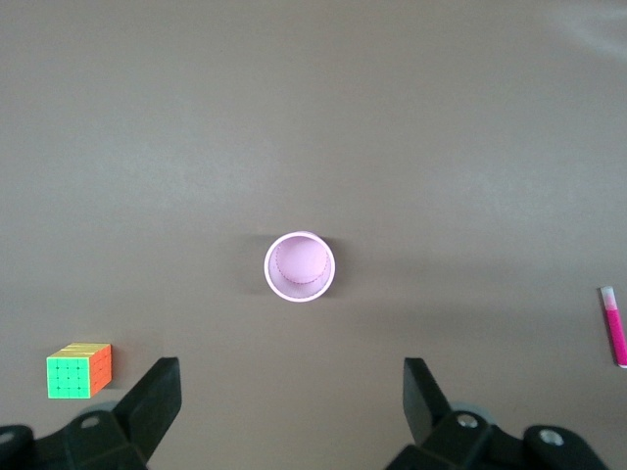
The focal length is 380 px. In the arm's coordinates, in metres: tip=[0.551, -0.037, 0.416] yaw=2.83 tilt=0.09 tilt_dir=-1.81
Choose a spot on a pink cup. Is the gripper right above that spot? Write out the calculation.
Pink cup: at (299, 264)
Going straight down, the gripper lands at: (311, 283)
Error right in the picture ≈ -0.020 m
Error up in the picture ≈ 0.026 m
Picture right, in the arm's axes = (cos(yaw), sin(yaw)) = (cos(2.83), sin(2.83)) = (-0.952, 0.307)
Picture up, in the arm's axes = (-sin(yaw), cos(yaw)) = (-0.307, -0.952)
Move = error right · picture right + error up · picture up = -0.020 · (-0.952, 0.307) + 0.026 · (-0.307, -0.952) = (0.011, -0.031) m
Goal = tip + move = (0.551, -0.037) + (0.011, -0.031) = (0.562, -0.068) m
Length of the move = √(0.011² + (-0.031)²) = 0.033 m
Lined up (within 0.02 m)? 0.033 ≥ 0.02, so no
